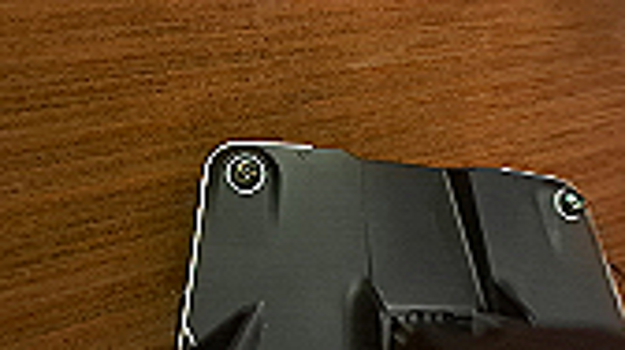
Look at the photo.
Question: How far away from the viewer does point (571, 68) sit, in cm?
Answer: 101 cm

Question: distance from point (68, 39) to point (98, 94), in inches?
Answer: 6 in

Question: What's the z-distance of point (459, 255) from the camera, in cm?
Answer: 52 cm

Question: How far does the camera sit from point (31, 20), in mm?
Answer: 733 mm

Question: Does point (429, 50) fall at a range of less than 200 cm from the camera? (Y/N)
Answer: Y

